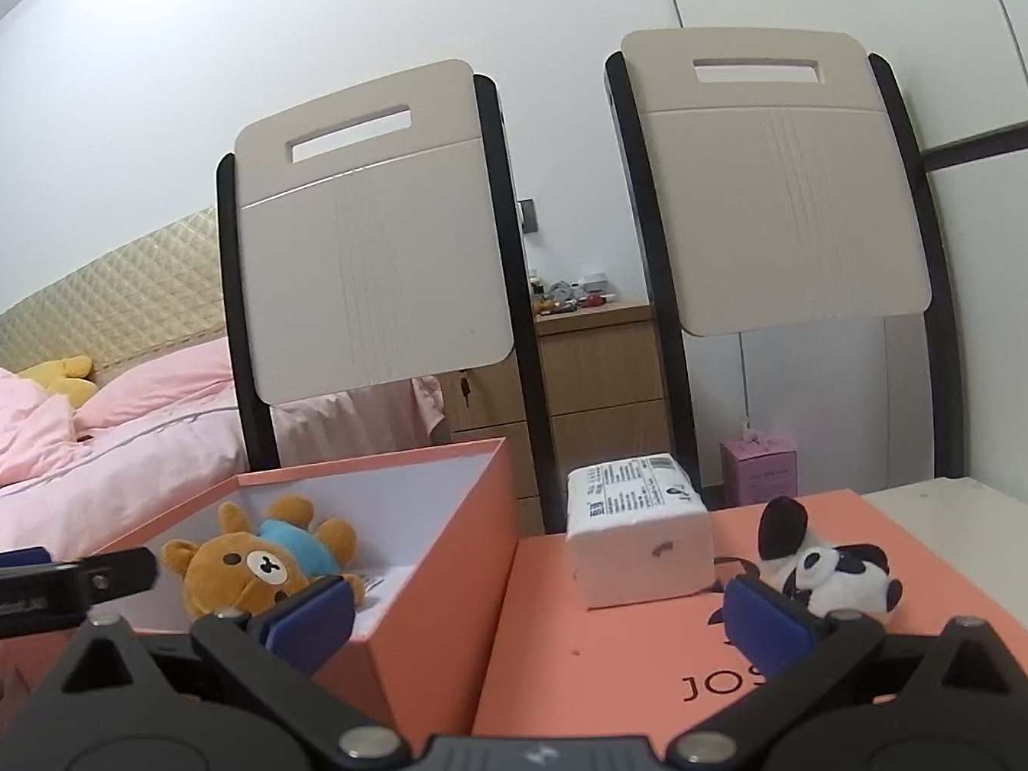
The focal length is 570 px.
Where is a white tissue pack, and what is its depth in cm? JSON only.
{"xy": [641, 540], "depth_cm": 33.6}
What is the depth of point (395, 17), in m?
1.186
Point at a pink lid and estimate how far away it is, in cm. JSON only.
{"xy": [630, 670], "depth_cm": 28.2}
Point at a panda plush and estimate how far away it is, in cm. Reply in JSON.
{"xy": [832, 563], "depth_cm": 23.3}
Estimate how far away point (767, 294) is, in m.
0.503
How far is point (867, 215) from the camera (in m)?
0.482
